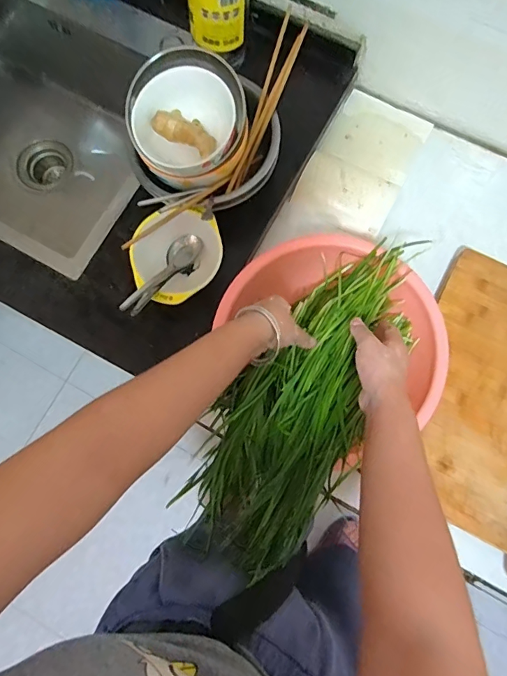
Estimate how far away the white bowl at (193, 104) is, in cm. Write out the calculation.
Opposite edges: (182, 65), (182, 171)
True size across the view ≈ 14.0 cm
Size in the image = 171 - 65 = 106 px
Focal length ≈ 440 px
Distance = focal length * true size / size in the image = 440 * 14.0 / 106 = 58.1 cm
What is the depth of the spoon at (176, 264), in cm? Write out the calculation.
Opposite edges: (199, 237), (132, 316)
True size across the view ≈ 13.6 cm
Size in the image = sqrt((199 - 132)^2 + (316 - 237)^2) = 104 px
Distance = focal length * true size / size in the image = 440 * 13.6 / 104 = 57.5 cm
